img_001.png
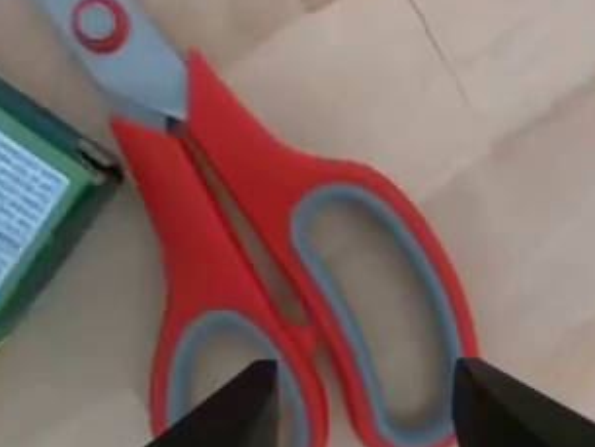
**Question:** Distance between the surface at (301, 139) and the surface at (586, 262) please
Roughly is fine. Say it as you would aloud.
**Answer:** Seventy-four millimetres

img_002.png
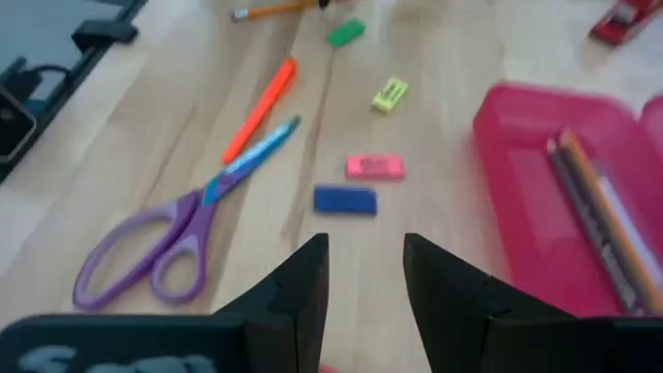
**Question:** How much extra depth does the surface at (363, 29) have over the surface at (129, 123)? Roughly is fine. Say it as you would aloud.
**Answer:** Ninety-four millimetres

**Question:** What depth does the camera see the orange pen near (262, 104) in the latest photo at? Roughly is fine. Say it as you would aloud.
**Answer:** Three hundred nine millimetres

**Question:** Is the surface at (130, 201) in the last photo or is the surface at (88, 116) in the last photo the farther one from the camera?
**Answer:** The surface at (88, 116) in the last photo

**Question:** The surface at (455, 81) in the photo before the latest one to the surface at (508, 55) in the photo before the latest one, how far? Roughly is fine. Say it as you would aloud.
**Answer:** Thirteen millimetres

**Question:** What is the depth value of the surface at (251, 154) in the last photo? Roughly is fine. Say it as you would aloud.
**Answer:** Two hundred seventy-seven millimetres

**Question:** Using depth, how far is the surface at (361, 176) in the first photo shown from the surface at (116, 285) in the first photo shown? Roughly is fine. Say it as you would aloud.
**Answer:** Fifty-eight millimetres

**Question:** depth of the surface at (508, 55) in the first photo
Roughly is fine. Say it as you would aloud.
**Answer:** One hundred forty-four millimetres

